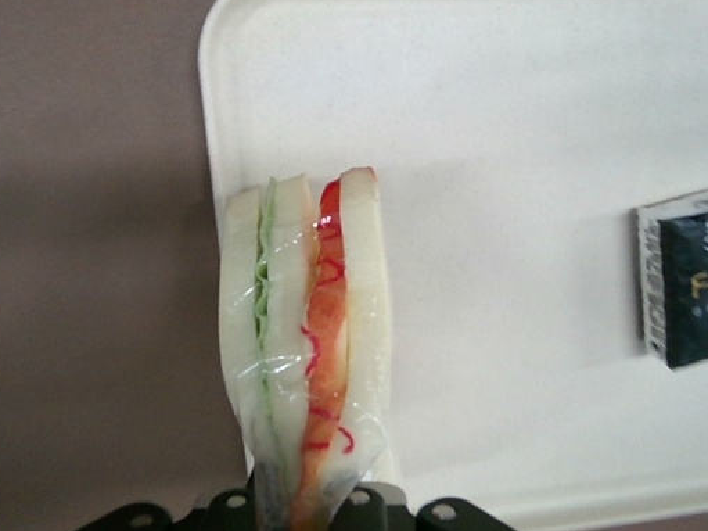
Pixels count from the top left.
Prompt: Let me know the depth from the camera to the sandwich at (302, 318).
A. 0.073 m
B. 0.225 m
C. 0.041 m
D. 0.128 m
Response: D

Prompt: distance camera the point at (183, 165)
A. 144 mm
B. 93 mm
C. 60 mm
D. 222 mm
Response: D

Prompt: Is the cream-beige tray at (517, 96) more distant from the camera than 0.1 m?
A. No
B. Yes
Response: B

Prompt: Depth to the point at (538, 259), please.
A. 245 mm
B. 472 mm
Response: A

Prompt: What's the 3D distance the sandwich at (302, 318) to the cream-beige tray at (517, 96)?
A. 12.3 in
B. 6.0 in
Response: B

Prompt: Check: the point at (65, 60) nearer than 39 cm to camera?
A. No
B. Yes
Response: B

